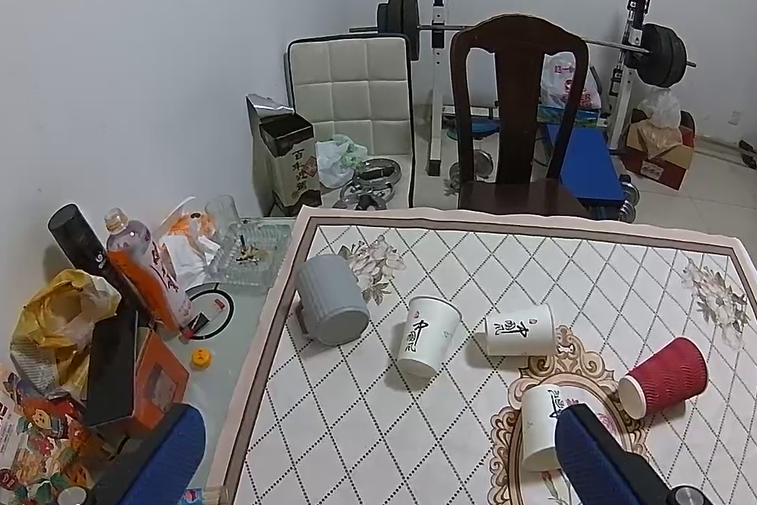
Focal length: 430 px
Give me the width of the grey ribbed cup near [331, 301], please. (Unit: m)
About 0.082m
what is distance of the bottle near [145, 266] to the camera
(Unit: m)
About 0.528m
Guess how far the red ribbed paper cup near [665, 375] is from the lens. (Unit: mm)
About 439mm
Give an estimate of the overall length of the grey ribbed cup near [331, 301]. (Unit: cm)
About 13.0cm
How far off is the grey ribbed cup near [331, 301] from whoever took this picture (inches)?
About 21.8in
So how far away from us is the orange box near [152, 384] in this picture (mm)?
About 484mm
